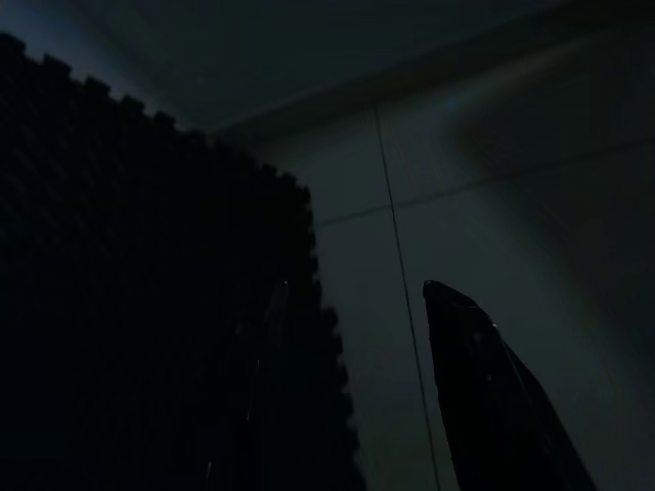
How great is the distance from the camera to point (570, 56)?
0.83 m

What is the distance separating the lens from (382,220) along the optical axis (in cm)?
80.2

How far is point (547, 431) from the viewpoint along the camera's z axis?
0.07 meters

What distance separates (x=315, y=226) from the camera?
33.54 inches

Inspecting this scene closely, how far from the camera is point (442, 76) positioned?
86.1cm

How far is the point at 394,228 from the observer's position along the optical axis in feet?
2.57

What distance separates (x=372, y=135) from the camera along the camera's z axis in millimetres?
873

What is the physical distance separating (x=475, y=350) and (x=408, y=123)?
32.54 inches

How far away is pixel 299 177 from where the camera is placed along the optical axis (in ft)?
2.98

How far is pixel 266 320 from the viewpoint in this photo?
0.294 feet

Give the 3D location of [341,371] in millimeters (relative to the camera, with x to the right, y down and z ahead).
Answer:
(24, 222, 725)

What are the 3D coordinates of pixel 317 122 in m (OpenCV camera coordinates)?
(-0.023, -0.286, 0.944)

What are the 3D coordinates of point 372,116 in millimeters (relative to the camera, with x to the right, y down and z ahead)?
(96, -284, 890)

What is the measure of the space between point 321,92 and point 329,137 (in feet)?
0.33
